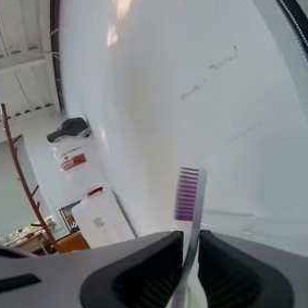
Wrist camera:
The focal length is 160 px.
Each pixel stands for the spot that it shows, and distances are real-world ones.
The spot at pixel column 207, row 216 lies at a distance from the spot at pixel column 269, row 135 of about 18.4 centimeters.
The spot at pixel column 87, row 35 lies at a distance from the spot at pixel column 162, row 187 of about 65.6 centimeters.
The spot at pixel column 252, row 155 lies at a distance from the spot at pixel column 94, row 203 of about 100.9 centimeters.
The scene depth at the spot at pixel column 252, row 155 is 16.3 centimeters.
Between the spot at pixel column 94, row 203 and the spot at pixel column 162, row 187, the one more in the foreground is the spot at pixel column 162, row 187.
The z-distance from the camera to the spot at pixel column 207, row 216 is 26.6 centimeters.
